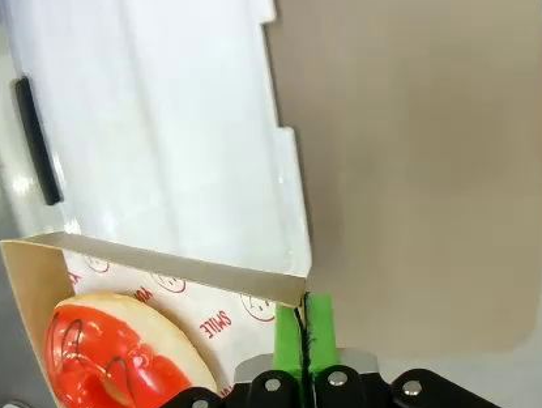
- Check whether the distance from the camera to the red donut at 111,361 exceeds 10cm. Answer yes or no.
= yes
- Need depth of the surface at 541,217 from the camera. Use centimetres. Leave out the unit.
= 43.1
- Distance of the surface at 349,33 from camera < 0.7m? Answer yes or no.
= yes
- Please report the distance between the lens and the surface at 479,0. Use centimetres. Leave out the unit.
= 36.6
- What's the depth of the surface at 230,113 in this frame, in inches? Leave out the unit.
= 18.2
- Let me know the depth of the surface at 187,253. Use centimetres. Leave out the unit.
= 54.0
